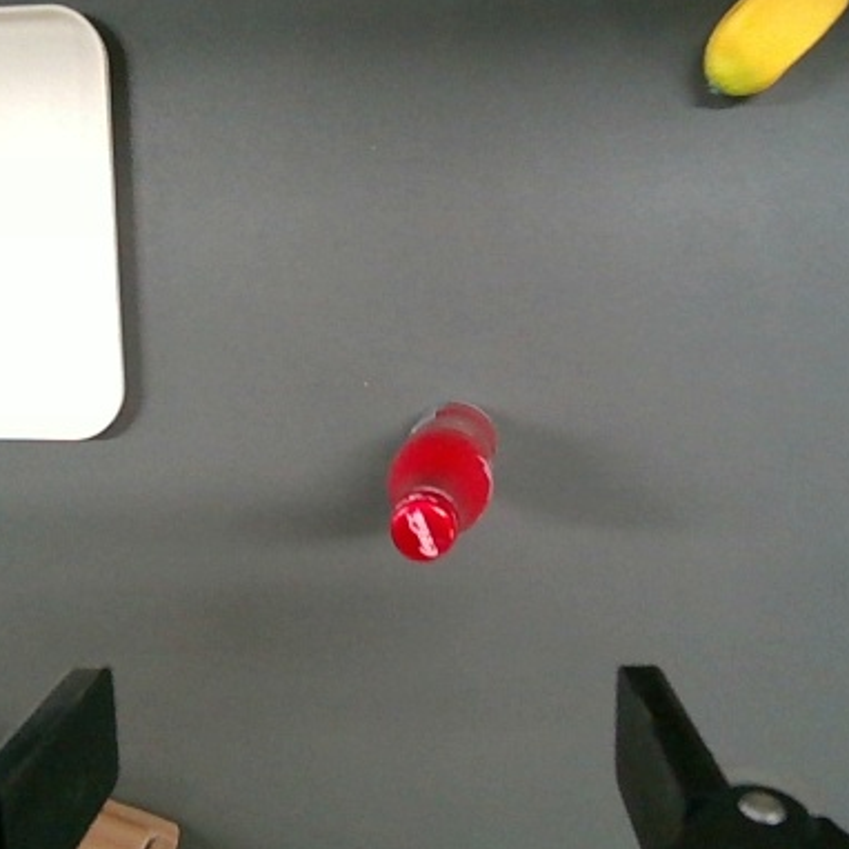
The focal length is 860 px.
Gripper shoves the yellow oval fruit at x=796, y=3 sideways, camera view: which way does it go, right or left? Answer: right
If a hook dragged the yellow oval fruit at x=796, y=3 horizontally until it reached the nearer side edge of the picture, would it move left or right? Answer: right
